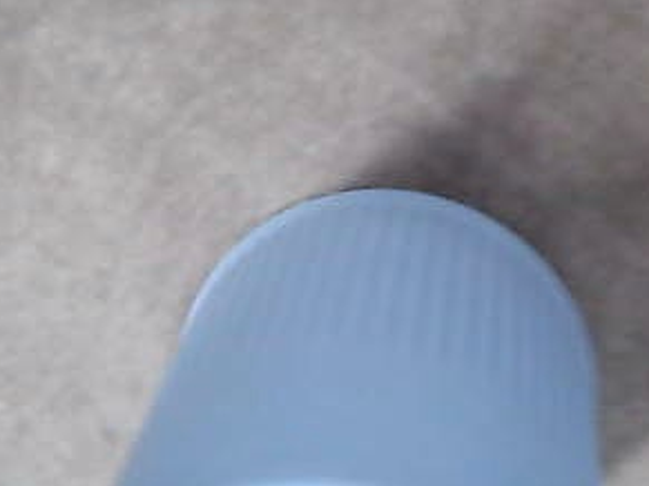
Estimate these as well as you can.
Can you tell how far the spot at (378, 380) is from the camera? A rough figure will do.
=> 11 cm
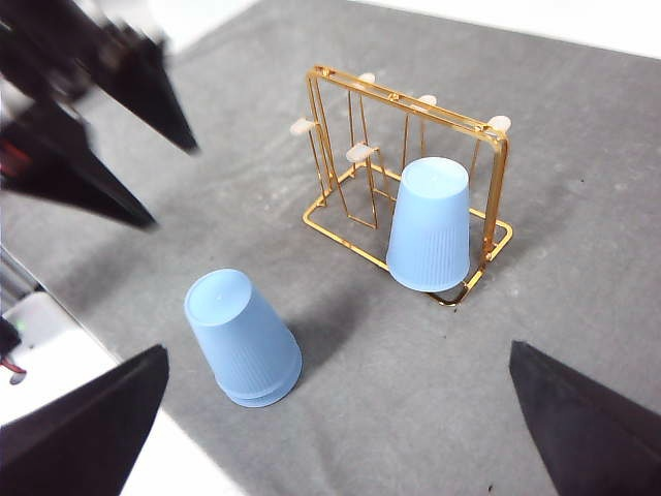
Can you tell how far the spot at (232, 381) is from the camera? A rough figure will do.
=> 42 cm
